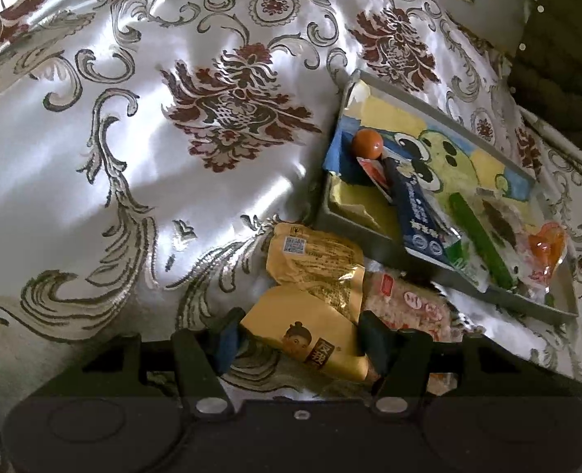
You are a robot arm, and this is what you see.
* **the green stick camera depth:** 26 cm
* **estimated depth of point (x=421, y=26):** 41 cm
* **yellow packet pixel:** (x=307, y=338)
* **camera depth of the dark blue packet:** 23 cm
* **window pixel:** Window not found
